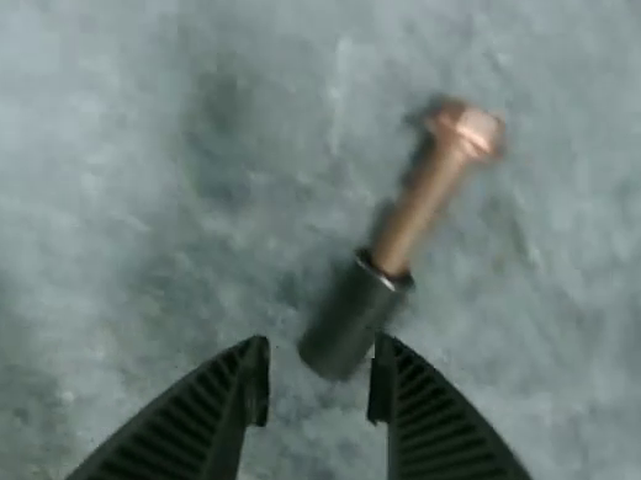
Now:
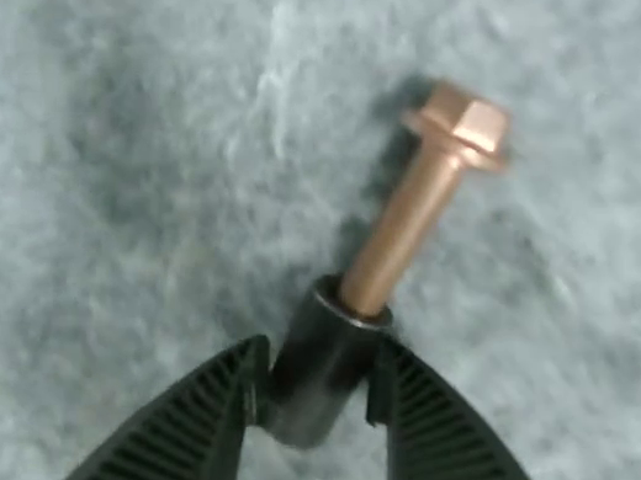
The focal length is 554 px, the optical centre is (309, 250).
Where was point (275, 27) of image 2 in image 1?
[339, 57]
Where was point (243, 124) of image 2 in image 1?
[309, 126]
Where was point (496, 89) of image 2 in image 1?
[496, 107]
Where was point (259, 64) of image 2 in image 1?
[323, 84]
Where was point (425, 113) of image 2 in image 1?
[440, 118]
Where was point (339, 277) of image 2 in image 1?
[372, 247]
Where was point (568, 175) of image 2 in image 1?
[547, 173]
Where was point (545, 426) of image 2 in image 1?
[523, 374]
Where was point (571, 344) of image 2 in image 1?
[545, 306]
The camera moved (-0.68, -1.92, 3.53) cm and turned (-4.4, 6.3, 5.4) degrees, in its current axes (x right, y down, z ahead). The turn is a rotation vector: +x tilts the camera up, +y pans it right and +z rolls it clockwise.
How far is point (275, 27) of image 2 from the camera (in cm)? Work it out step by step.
Same point in image 1: (339, 57)
Lens distortion: small
Without the rotation = (339, 57) rotated by (4.4, -6.3, -5.4) degrees = (257, 8)
Shift in y = 8 - 27 = -19 px
Pixels from centre = 8 - 250 = -242 px
Depth = (focal length * move down - pixels from centre * move ahead) / shift = (554 * (-1.92) - (-242) * 3.53) / (-19) = (-1063.68 - (-854.26)) / (-19) = -209.42 / (-19) = 11.0 cm
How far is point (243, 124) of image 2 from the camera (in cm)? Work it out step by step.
Same point in image 1: (309, 126)
Lens distortion: small
Without the rotation = (309, 126) rotated by (4.4, -6.3, -5.4) degrees = (233, 83)
Shift in y = 83 - 124 = -41 px
Pixels from centre = 83 - 250 = -167 px
Depth = (focal length * move down - pixels from centre * move ahead) / shift = (554 * (-1.92) - (-167) * 3.53) / (-41) = (-1063.68 - (-589.51)) / (-41) = -474.17 / (-41) = 11.6 cm
